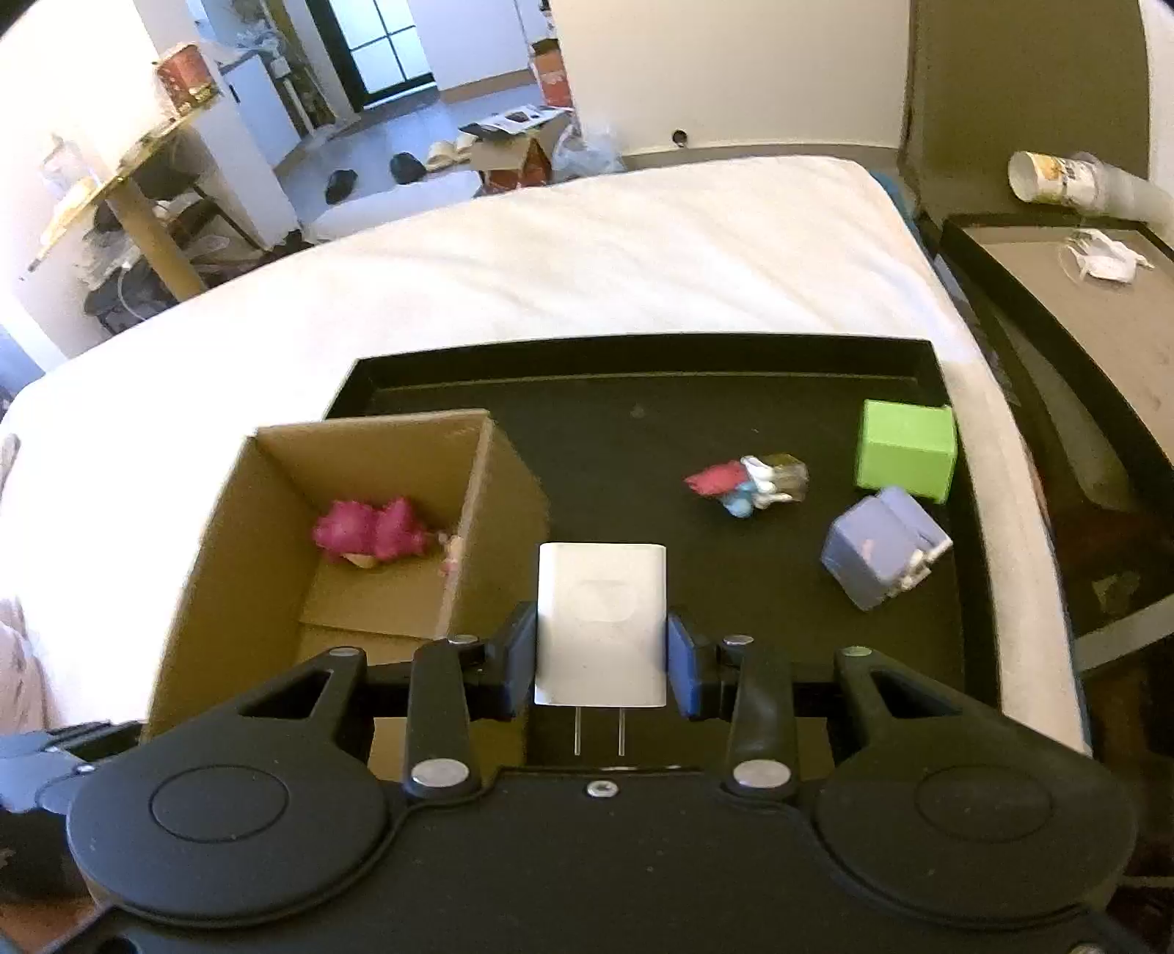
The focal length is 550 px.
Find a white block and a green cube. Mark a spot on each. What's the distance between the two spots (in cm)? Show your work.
White block: pixel (601, 594), depth ≈ 12.8 cm
Green cube: pixel (907, 448), depth ≈ 23.3 cm
Offset across the image ≈ 15.2 cm
Depth offset = 23.3 - 12.8 = 10.5 cm
Distance = √(offset across the image² + depth offset²) = √(15.2² + 10.5²) = 18.5 cm
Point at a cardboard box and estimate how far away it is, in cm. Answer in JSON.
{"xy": [263, 604], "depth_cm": 24.6}
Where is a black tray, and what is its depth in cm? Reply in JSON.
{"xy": [617, 419], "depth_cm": 32.9}
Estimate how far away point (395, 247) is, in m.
0.503
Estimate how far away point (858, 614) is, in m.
0.239
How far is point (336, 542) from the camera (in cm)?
26.7
